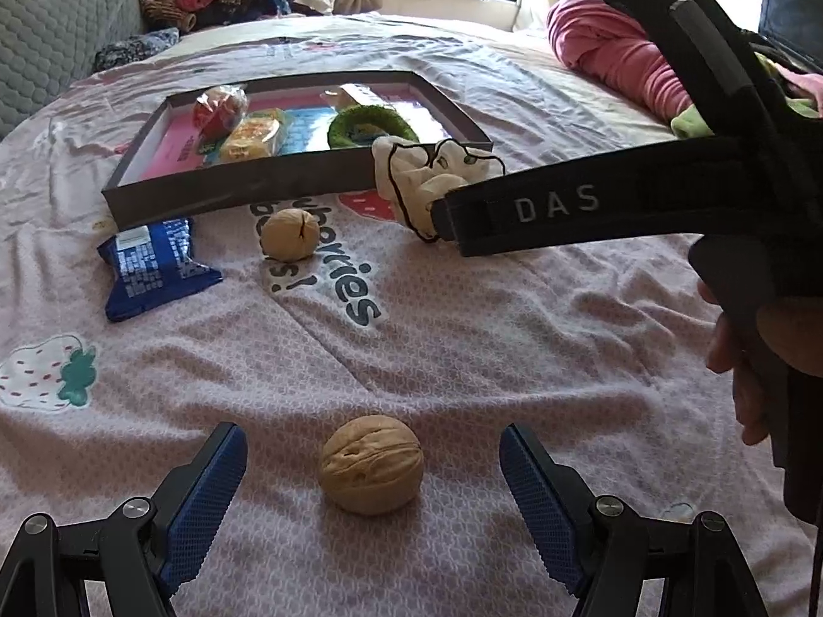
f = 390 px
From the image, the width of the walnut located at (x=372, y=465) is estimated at 33mm.
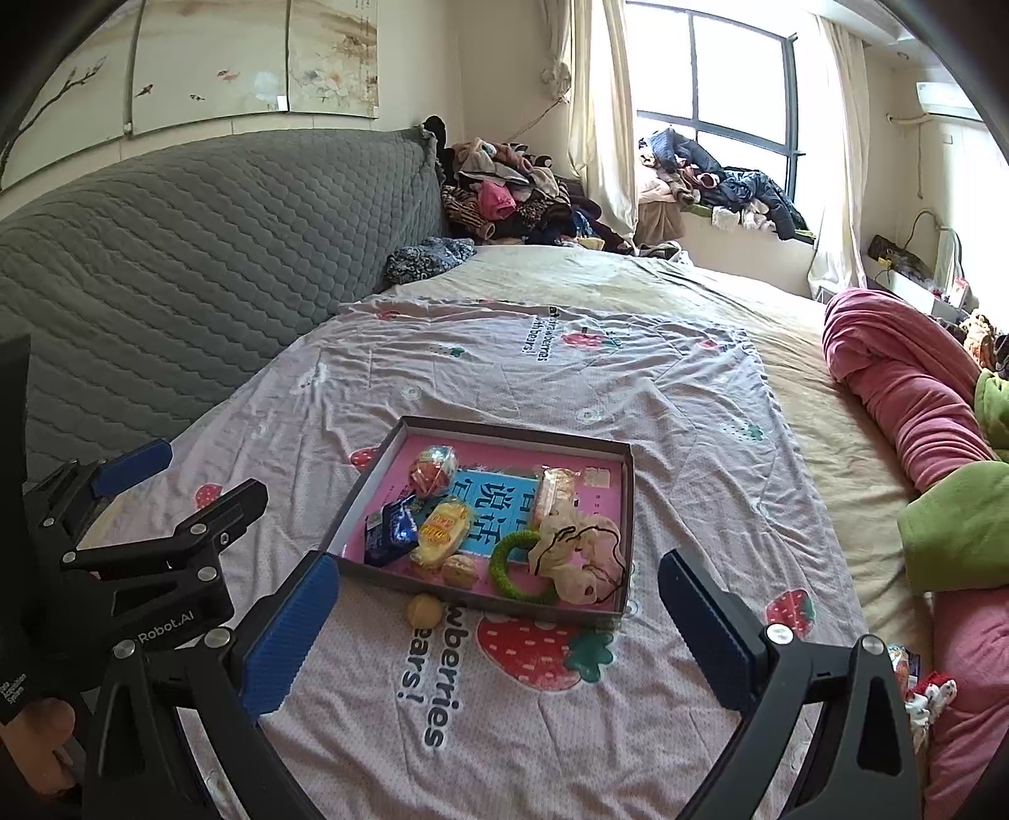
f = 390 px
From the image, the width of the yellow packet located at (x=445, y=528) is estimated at 45mm.
